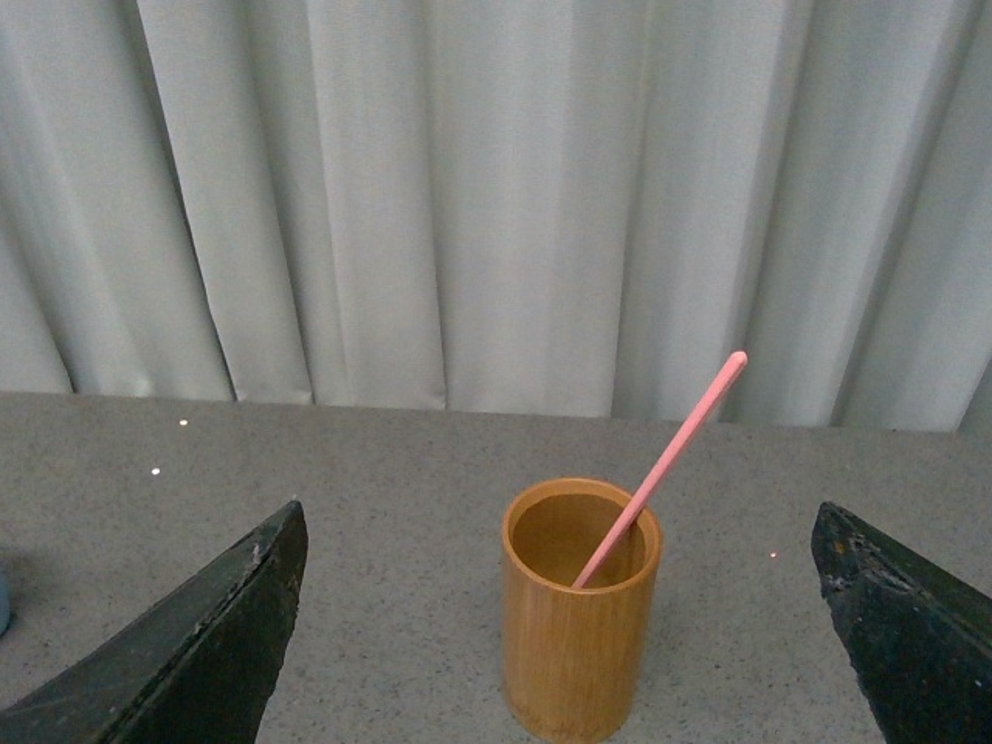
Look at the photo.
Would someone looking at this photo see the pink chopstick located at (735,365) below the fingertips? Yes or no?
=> no
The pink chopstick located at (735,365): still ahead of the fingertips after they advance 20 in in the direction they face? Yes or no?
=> no
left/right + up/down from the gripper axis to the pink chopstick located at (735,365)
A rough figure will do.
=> right by 11 cm, down by 7 cm
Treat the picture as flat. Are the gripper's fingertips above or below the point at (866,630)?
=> above
